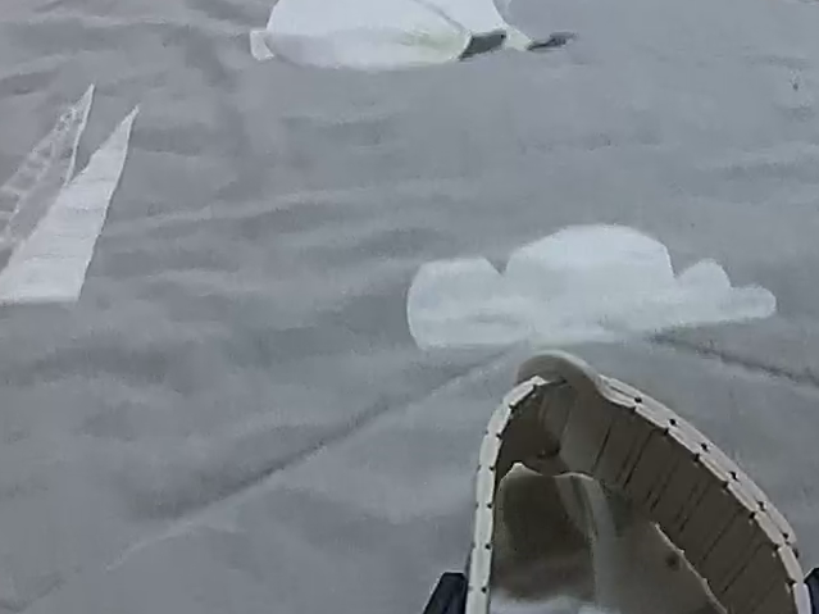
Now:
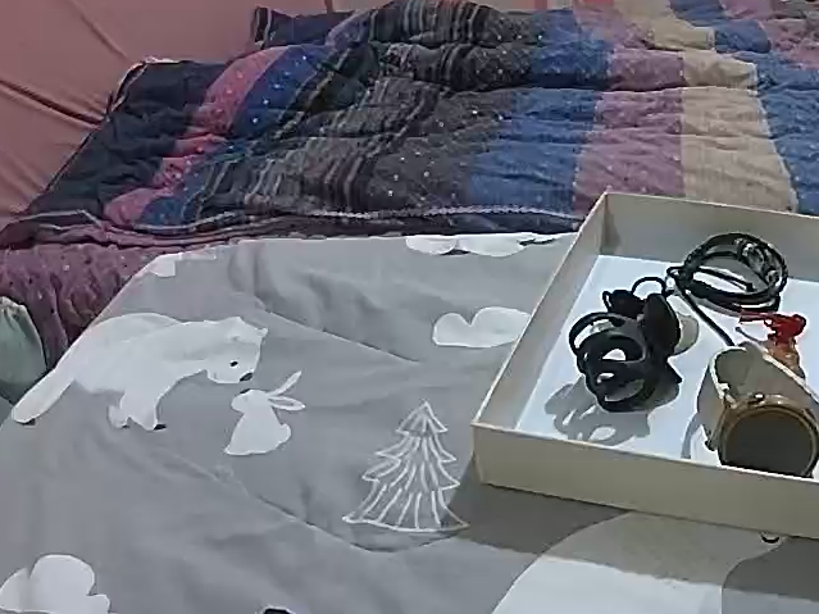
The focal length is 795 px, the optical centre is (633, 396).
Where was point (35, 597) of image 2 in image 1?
out of view
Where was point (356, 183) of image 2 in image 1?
out of view
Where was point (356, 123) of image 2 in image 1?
out of view
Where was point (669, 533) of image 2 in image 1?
out of view
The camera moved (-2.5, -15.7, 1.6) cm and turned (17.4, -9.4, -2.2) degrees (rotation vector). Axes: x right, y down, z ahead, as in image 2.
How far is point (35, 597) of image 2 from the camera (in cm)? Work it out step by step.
Match in image 1: out of view, so can't triangulate
Depth by eye ≈ 26.8 cm
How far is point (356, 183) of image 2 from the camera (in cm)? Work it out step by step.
Match in image 1: out of view, so can't triangulate
Depth by eye ≈ 114.7 cm
